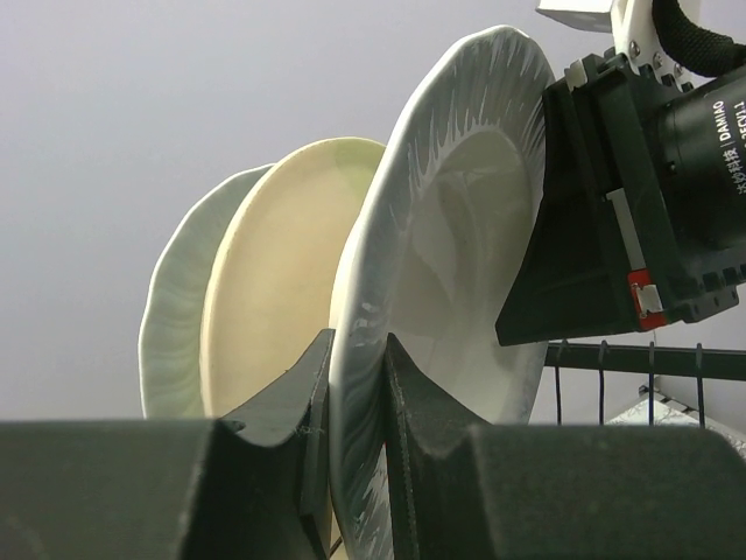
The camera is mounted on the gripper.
1. Quick one: left or right to back the gripper off from the cream-green plate @ <280, 268>?
Right
2. With the gripper held still, toward which side of the image should the pale scalloped plate @ <175, 315> be moved to come in line with it?
Right
3. moving the gripper 0.055 m forward: do the fingertips end up short of the pale scalloped plate @ <175, 315>?
No
4. Moving 0.02 m along the pointing direction, do the gripper's fingertips overshoot the cream-green plate @ <280, 268>?
No
